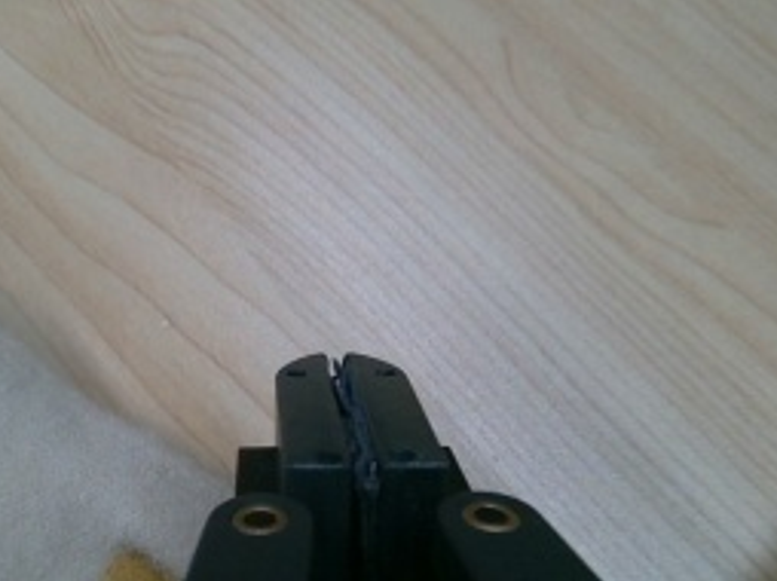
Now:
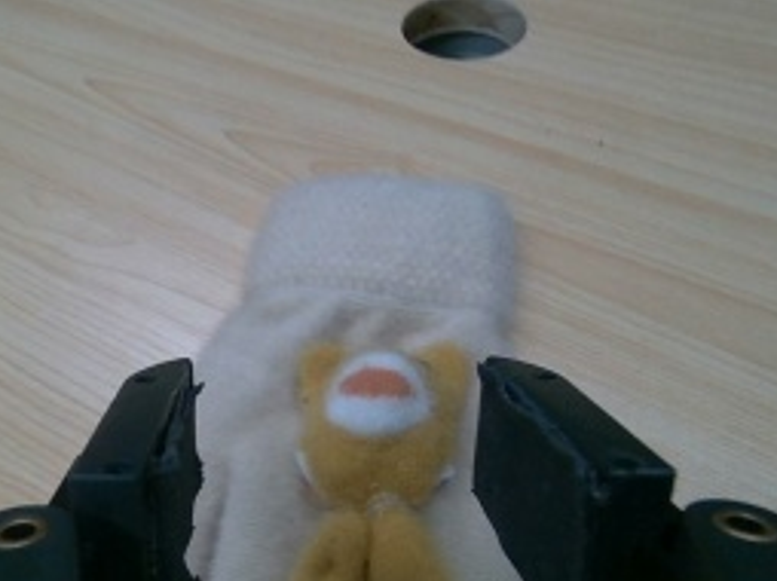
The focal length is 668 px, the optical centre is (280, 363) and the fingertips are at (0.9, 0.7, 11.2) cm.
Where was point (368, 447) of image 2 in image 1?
out of view
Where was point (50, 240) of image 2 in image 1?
[596, 176]
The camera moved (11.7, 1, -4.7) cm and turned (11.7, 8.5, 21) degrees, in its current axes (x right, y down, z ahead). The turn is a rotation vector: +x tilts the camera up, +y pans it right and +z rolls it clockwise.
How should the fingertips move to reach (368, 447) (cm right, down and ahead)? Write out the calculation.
Match in image 1: out of view, so can't triangulate
Depth: about 14.1 cm
Right of the camera = (x - centre x) * depth / focal length = (368 - 280) * 14.1 / 668 = 1.9 cm
Down from the camera = (y - centre y) * depth / focal length = (447 - 363) * 14.1 / 668 = 1.8 cm
Offset = (right, down, depth) - fingertips = (1.9, 1.8, 14.1) - (0.9, 0.7, 11.2) = (1.0, 1.1, 2.9) cm
If I closed now, would that point be between the fingertips? no
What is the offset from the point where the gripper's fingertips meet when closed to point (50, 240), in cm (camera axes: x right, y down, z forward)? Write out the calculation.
Match in image 1: (596, 176)
Lens distortion: small
Without the rotation = (596, 176) rotated by (-11.7, -8.5, -21) degrees = (417, 247)
Shift in x = 417 - 50 = 367 px
Pixels from centre = 417 - 280 = 137 px
Depth = (focal length * move right - pixels from centre * move ahead) / shift = (668 * 11.7 - 137 * (-4.7)) / 367 = (7815.6 - (-643.9)) / 367 = 8459.5 / 367 = 23.1 cm
Right of the camera = (x - centre x) * depth / focal length = (50 - 280) * 23.1 / 668 = -8.0 cm
Down from the camera = (y - centre y) * depth / focal length = (240 - 363) * 23.1 / 668 = -4.3 cm
Offset = (right, down, depth) - fingertips = (-8.0, -4.3, 23.1) - (0.9, 0.7, 11.2) = (-8.9, -5.0, 11.9) cm
If I closed now, would that point be between the fingertips? no
